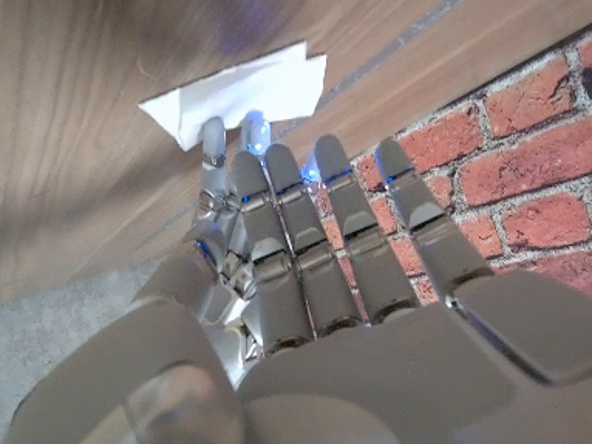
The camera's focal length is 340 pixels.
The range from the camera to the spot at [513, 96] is 0.432m.
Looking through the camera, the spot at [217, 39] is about 0.172m away.
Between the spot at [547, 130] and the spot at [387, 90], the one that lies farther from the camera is the spot at [547, 130].
